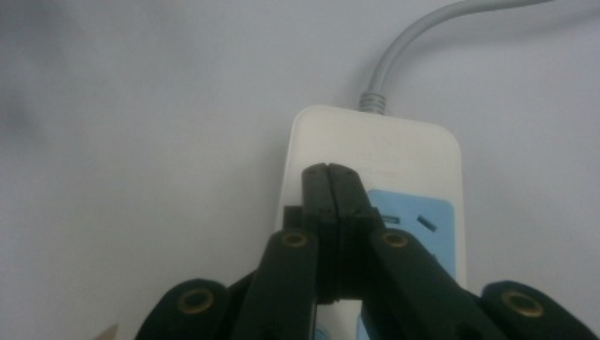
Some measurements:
The depth of the white power strip seen at (375, 145) is five inches.
In this image, the depth of the pale blue socket panel seen at (413, 216) is roughly four inches.
The segment joining pixel (501, 211) and the pale blue socket panel seen at (413, 216) has a length of three inches.
Pixel (95, 183) lies at roughly five inches from the camera.
The white power strip seen at (375, 145) and pixel (95, 183) sit about five inches from each other.
Measured in 3D, the distance from pixel (368, 61) to pixel (587, 145) is five inches.
